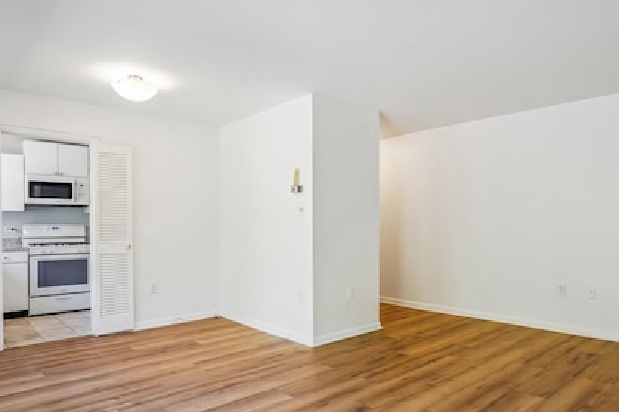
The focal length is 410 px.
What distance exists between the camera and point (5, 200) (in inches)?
226

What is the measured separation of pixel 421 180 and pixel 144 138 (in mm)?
3537

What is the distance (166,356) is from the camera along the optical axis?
12.5 feet

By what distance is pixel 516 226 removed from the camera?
4.64 metres

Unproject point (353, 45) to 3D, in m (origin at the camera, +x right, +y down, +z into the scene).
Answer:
(0.33, -1.13, 2.98)

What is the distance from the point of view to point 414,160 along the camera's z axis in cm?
578

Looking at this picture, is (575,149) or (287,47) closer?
(287,47)

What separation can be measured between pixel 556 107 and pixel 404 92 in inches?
70.3

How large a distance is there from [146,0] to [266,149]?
7.52 feet

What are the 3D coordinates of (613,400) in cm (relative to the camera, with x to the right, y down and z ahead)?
(204, 130, 251)

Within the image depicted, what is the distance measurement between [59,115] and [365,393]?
4069 mm

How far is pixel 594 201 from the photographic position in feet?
13.2

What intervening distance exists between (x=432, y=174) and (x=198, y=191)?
307cm

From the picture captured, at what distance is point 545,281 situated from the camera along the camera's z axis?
4.35 metres

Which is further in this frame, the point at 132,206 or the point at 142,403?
the point at 132,206

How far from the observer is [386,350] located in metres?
3.76

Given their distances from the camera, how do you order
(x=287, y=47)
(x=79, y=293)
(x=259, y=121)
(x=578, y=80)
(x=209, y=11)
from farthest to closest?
(x=79, y=293), (x=259, y=121), (x=578, y=80), (x=287, y=47), (x=209, y=11)

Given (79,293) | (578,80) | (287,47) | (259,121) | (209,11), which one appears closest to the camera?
(209,11)

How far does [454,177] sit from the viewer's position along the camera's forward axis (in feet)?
17.3

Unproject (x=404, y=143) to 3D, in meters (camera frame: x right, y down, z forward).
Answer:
(1.38, -0.88, 5.92)

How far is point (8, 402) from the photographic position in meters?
2.89

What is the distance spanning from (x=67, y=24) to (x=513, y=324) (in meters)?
4.94
